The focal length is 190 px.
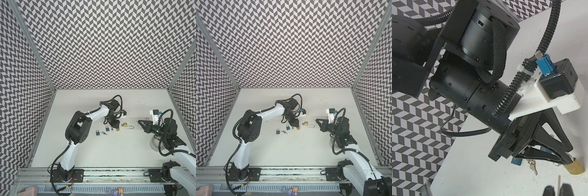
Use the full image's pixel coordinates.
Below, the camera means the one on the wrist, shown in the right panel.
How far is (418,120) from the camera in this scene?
0.825 metres

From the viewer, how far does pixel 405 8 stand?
0.794 m

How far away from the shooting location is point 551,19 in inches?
6.39

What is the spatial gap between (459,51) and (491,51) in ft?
0.107

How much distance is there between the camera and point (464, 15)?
20.0 centimetres

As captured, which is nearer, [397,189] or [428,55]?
[428,55]

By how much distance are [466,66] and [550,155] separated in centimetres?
15.5

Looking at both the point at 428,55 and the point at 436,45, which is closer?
the point at 436,45

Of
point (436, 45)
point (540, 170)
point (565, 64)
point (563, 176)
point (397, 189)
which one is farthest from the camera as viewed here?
point (397, 189)

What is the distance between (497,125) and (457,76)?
7.1 cm

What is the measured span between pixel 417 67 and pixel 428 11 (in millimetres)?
682

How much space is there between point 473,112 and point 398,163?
0.661m

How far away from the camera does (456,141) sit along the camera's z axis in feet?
2.543

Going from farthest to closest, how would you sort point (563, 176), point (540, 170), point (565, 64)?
point (540, 170) → point (563, 176) → point (565, 64)

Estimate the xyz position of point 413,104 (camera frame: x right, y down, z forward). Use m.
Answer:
(-0.256, 0.023, 0.817)

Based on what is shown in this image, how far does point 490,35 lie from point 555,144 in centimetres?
15.0

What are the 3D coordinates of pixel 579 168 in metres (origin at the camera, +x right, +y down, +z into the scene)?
(0.128, 0.098, 0.253)

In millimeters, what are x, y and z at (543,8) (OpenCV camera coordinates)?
(217, -346, 735)

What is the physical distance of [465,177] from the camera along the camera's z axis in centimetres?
57.7

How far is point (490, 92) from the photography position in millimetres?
237

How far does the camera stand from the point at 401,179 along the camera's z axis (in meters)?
0.817

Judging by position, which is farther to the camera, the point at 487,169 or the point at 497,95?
the point at 487,169

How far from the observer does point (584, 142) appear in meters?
0.273
